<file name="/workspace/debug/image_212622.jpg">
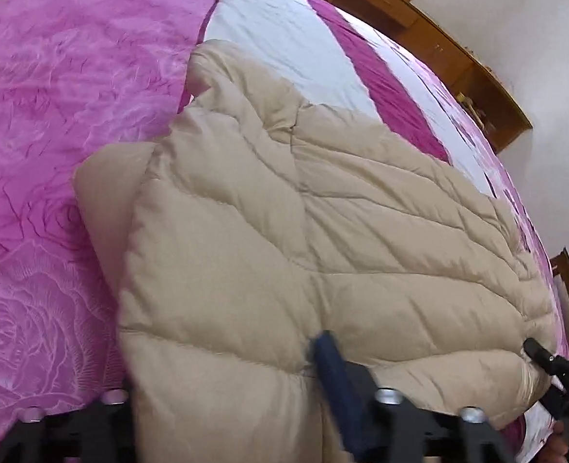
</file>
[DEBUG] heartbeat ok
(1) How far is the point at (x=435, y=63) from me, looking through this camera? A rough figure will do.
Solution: 1829 millimeters
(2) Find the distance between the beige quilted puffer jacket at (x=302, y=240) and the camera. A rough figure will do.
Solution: 136 millimeters
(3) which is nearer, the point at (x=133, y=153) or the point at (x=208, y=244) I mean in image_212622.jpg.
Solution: the point at (x=208, y=244)
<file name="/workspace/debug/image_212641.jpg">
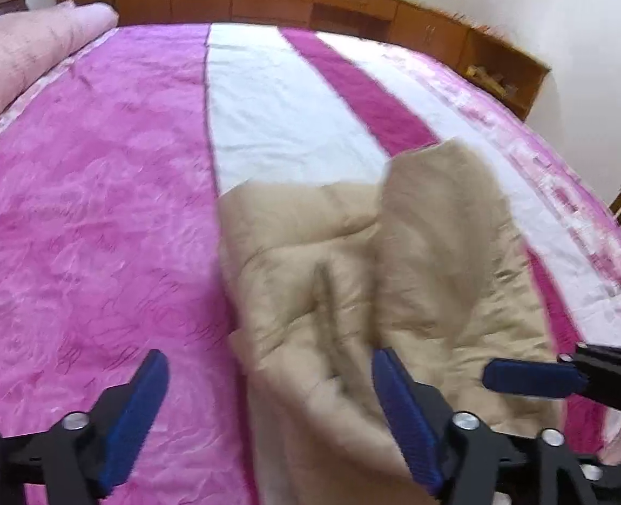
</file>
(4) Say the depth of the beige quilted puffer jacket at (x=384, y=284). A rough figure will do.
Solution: 189 millimeters
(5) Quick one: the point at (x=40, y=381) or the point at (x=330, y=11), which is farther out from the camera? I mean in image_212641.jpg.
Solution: the point at (x=330, y=11)
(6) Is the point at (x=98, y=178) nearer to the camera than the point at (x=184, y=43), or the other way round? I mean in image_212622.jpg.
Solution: the point at (x=98, y=178)
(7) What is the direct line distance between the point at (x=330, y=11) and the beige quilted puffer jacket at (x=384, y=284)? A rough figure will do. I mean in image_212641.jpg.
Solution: 2389 millimeters
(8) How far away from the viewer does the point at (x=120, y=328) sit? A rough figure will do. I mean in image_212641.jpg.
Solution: 243 millimeters
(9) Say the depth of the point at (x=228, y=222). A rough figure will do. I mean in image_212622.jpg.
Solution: 114 millimeters
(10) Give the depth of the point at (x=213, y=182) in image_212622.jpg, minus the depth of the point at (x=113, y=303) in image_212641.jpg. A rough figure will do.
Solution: -141 millimeters
